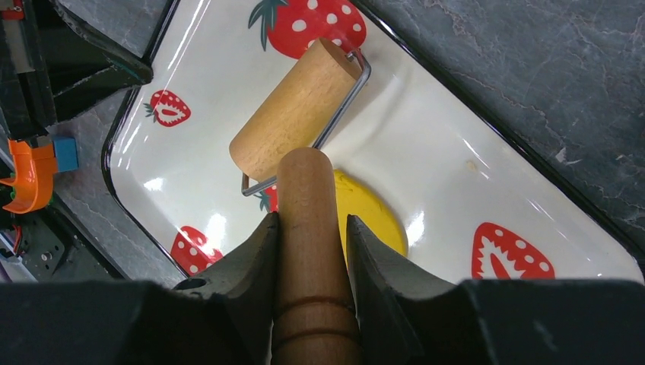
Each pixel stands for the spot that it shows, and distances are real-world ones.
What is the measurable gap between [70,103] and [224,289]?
21.2cm

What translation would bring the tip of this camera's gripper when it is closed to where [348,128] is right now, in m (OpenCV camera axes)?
(0.020, -0.055, 0.073)

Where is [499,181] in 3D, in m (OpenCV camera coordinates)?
(0.107, -0.002, 0.196)

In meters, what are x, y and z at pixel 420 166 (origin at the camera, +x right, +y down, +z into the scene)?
(0.064, -0.011, 0.211)

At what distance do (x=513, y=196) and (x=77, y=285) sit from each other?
21.4 cm

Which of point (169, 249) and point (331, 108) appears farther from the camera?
point (169, 249)

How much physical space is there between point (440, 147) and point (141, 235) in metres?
0.296

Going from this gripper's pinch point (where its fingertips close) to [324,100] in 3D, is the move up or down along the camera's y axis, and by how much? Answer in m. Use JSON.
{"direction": "up", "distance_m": 0.064}

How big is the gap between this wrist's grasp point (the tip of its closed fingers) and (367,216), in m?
0.084

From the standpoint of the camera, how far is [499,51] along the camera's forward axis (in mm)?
182

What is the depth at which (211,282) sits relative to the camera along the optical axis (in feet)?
0.247

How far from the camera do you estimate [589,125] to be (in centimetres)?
17.6

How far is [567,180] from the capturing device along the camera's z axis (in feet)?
0.599

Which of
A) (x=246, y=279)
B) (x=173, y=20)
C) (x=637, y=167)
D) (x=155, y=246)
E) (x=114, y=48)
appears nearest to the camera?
(x=246, y=279)

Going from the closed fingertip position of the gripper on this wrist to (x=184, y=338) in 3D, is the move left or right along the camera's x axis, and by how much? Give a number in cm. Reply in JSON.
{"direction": "left", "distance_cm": 1.9}

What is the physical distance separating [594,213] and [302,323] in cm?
17.8

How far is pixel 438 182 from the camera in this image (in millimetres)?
210

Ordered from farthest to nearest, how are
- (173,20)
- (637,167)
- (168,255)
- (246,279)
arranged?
(168,255) > (173,20) > (637,167) > (246,279)

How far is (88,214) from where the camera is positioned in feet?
1.161

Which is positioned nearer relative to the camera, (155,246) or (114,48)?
(114,48)

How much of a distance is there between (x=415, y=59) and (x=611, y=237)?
0.146 m

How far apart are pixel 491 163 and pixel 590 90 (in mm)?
60

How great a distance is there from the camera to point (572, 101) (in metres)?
0.176

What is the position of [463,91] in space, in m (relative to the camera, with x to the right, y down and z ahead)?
(0.084, -0.054, 0.193)

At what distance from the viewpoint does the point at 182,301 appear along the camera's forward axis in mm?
42

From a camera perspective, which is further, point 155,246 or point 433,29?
point 155,246

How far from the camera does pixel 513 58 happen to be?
0.181 m
